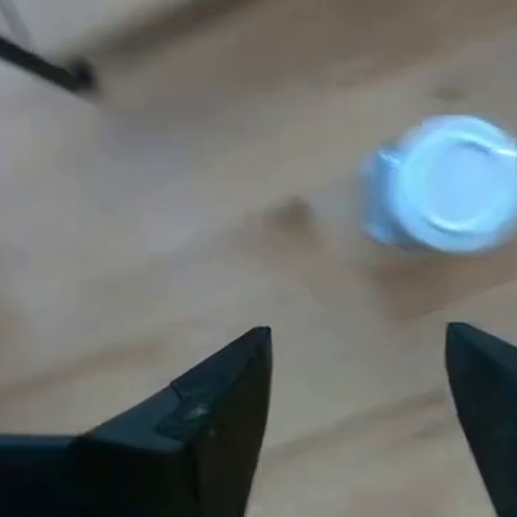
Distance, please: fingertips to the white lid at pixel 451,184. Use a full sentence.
Measured at the fingertips, my distance to the white lid at pixel 451,184 is 7.0 cm.
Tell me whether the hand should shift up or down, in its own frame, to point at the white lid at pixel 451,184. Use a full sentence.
For pointing at the white lid at pixel 451,184, the required vertical shift in the end effector's frame is up.
